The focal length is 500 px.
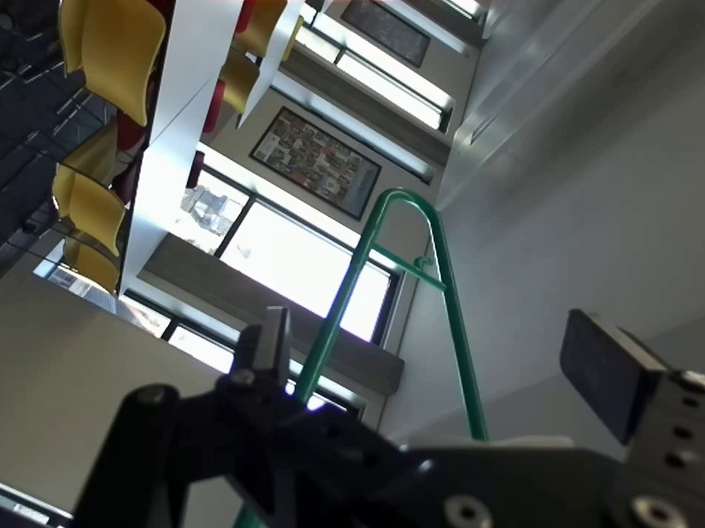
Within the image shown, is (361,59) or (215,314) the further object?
(361,59)

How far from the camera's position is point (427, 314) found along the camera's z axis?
165.10 inches

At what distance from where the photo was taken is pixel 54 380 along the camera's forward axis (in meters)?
3.075

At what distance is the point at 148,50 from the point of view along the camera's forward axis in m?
1.600

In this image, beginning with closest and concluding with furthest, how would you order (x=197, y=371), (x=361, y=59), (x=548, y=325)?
(x=548, y=325) → (x=197, y=371) → (x=361, y=59)

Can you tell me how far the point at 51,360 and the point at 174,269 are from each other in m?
1.013

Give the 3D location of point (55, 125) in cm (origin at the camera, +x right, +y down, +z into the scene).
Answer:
(-172.3, -80.8, 282.1)

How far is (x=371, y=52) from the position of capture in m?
6.640

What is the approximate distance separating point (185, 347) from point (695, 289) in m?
3.246

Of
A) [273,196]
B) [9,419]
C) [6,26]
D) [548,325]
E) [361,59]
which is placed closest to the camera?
[6,26]

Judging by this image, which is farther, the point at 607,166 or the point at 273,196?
the point at 273,196

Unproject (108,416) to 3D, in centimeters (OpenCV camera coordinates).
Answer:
(-154.9, 97.2, 310.8)

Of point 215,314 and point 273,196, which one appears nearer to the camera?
point 215,314

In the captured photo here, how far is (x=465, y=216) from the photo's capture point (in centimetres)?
450.2

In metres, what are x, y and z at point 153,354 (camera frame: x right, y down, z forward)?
(-1.376, 0.626, 3.395)

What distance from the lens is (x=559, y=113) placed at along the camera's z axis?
146.14 inches

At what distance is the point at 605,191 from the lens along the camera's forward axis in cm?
272.1

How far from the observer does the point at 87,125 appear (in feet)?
10.411

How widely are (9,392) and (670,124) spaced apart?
12.841 ft

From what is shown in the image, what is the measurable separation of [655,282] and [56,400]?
10.788 ft

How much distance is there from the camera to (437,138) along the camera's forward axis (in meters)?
5.802

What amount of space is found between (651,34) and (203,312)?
3421 millimetres

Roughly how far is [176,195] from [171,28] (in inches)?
65.84
